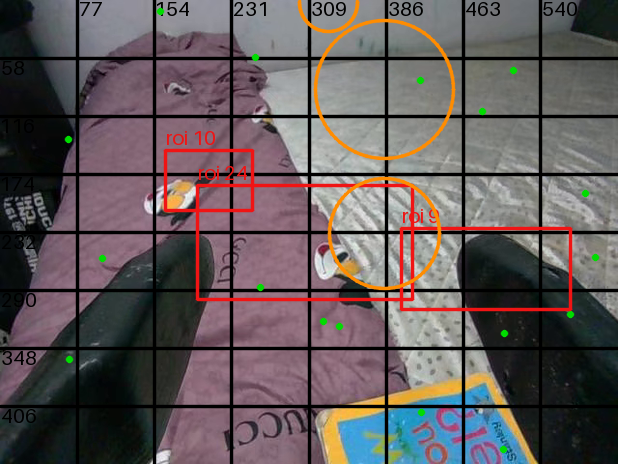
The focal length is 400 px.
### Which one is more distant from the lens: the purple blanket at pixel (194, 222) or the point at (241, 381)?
The purple blanket at pixel (194, 222).

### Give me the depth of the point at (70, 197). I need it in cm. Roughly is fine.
It's 72 centimetres away.

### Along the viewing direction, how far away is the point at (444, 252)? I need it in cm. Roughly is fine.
56 centimetres, roughly.

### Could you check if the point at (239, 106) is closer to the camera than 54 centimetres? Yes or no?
no

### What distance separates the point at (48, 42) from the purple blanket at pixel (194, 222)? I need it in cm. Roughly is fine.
86 centimetres or so.

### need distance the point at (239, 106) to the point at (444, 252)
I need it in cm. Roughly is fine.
Estimated: 62 centimetres.

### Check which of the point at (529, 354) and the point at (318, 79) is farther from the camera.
The point at (318, 79) is further away.

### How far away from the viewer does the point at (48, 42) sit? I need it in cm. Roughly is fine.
107 centimetres from the camera.

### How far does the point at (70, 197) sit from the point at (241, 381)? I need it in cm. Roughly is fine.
Looks like 55 centimetres.

